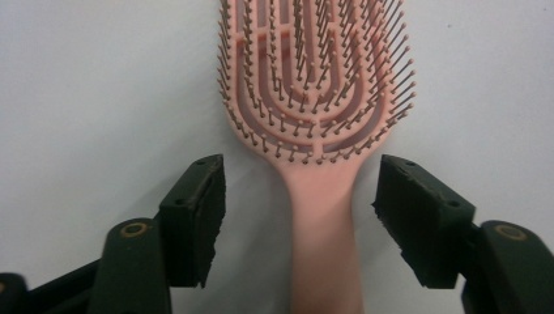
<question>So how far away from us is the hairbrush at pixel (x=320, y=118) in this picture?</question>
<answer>113 mm</answer>
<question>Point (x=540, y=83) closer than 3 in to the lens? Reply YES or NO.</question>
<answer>NO</answer>
